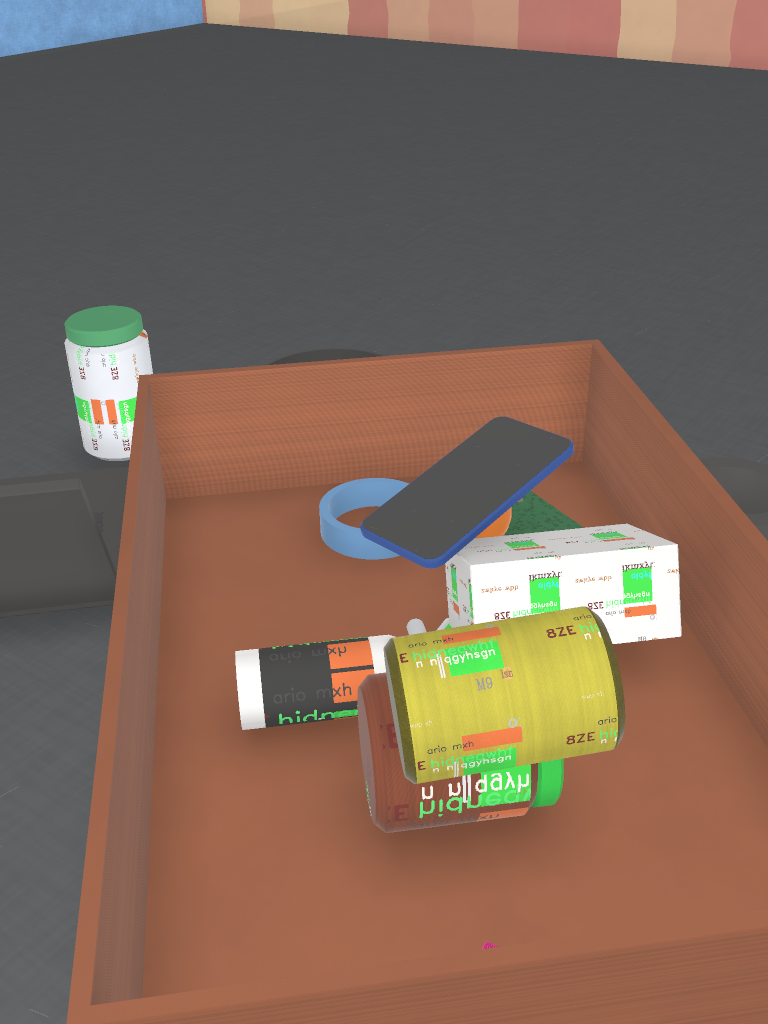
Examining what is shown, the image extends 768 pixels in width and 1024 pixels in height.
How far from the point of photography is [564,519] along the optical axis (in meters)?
0.847

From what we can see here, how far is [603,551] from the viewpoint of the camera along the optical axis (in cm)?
70.4

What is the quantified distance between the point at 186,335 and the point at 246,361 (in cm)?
11.6

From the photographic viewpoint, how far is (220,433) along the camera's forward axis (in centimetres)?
93.7

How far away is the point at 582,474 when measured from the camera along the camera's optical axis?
0.985 meters

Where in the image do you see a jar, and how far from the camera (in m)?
(107, 376), 0.980 m

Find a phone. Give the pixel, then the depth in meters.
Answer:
(466, 491), 0.768 meters

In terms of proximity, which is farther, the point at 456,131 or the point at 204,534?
the point at 456,131

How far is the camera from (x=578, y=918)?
22.63 inches

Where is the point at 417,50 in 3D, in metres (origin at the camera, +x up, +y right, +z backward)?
(1.357, 0.099, -3.173)

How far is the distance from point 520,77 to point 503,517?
2.269 metres

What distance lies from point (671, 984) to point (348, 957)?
0.598 ft

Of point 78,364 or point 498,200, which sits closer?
point 78,364

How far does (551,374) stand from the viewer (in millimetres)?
956

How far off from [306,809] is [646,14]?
281.1cm

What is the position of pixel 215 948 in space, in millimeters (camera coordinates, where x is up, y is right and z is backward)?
(-228, -88, -563)

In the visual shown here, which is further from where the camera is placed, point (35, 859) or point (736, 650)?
point (736, 650)

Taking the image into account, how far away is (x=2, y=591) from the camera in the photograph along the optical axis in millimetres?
780

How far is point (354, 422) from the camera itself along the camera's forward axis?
0.951m
